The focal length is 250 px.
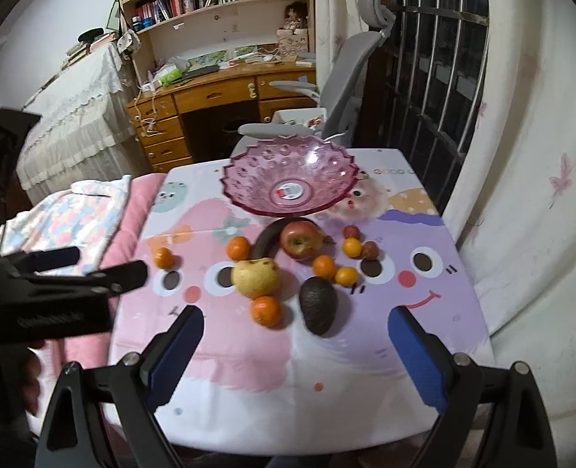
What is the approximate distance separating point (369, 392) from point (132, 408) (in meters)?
0.317

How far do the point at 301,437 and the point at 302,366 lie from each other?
10.7 cm

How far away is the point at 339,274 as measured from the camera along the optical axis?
0.366 m

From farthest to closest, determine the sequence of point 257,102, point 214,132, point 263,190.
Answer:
point 214,132
point 257,102
point 263,190

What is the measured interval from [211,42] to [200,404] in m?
1.984

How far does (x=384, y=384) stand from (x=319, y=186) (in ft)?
1.345

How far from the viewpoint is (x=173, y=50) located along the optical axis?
4.226ft

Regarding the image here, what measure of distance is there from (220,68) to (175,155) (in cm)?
65.8

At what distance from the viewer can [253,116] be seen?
66.73 inches

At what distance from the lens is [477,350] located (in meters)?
0.271

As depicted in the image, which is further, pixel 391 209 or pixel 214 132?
pixel 214 132

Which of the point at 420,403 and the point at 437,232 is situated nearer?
the point at 420,403

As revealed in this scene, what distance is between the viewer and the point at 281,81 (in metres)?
1.061

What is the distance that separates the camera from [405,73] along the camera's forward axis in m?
0.699

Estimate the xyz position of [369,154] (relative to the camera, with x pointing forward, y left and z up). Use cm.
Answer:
(61.1, -22.0, 21.8)

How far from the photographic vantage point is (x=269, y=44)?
1354mm

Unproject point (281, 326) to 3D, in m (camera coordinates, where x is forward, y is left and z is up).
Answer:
(0.346, 0.011, -0.139)

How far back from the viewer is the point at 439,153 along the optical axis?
0.610 metres

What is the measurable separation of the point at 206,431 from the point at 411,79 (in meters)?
1.092

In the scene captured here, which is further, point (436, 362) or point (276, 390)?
point (276, 390)

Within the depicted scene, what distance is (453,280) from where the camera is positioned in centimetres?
35.8

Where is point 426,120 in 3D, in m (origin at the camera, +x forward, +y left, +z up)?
(0.642, -0.449, 0.375)

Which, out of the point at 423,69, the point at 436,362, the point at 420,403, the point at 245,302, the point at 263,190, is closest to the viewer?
the point at 436,362
